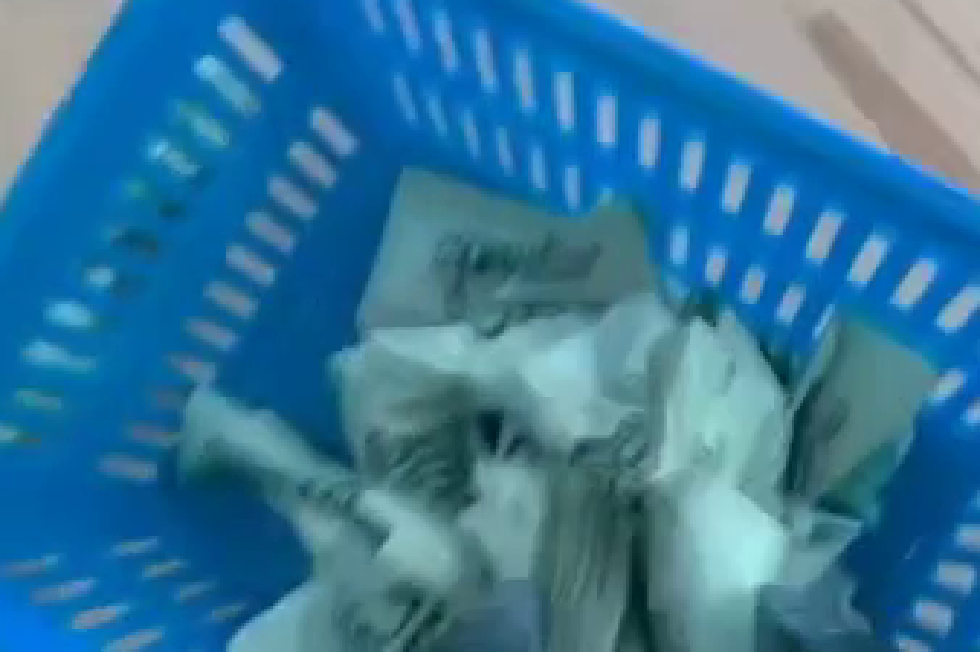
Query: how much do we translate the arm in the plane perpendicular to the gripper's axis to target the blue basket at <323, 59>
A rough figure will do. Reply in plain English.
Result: 51 millimeters to the left and 63 millimeters up in the end effector's frame.
